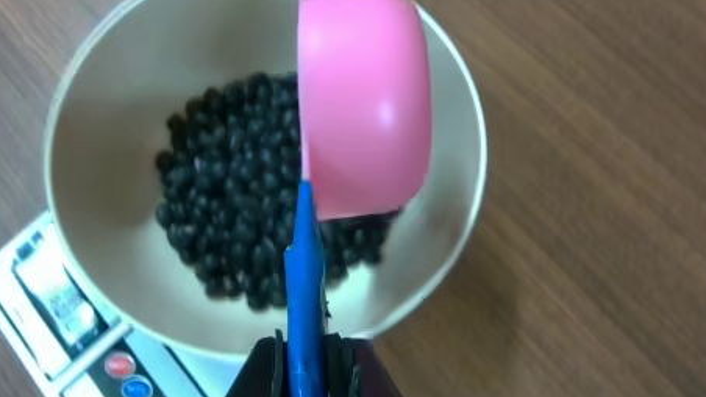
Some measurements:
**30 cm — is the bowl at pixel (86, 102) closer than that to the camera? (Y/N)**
Y

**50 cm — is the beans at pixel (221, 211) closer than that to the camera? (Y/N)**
Y

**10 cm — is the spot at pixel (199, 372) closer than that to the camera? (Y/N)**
N

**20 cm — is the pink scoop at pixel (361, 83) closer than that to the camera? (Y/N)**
Y

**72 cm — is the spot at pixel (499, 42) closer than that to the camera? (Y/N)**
Y

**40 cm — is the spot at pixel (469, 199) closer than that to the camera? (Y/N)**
Y

